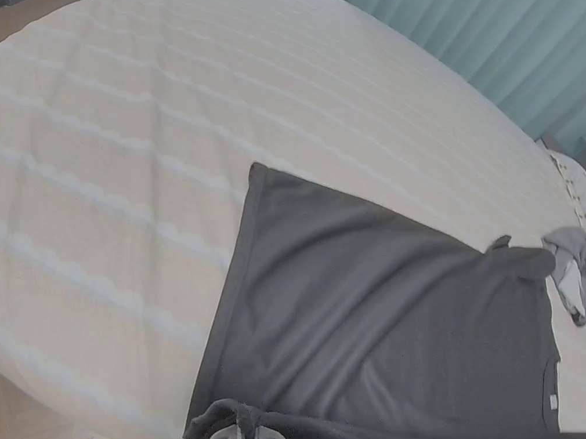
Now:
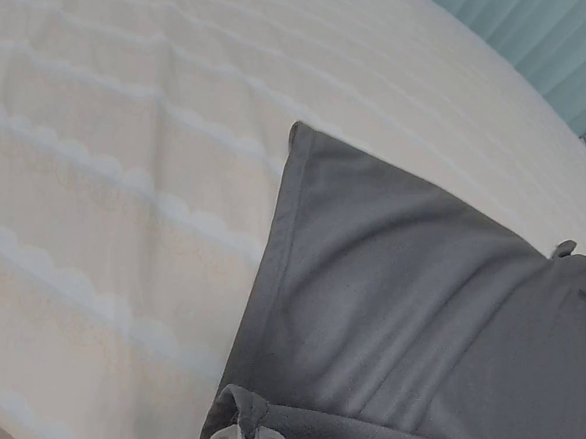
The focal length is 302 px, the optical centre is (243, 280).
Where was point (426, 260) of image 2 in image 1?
[357, 259]
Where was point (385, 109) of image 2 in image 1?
[328, 142]
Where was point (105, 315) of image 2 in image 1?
[125, 305]
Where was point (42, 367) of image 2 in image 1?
[81, 342]
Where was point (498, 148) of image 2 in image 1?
[435, 162]
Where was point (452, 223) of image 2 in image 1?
[382, 229]
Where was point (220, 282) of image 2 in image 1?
[202, 281]
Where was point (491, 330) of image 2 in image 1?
[419, 310]
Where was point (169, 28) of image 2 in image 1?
[153, 87]
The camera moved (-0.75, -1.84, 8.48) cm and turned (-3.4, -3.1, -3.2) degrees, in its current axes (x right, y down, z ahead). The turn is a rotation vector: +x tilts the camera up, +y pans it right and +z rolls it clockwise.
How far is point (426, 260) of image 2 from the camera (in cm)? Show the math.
Same point in image 1: (357, 259)
Lens distortion: too large to triangulate
Depth ≈ 22.8 cm
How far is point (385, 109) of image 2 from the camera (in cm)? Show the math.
Same point in image 1: (328, 142)
Lens distortion: too large to triangulate
Depth ≈ 30.0 cm
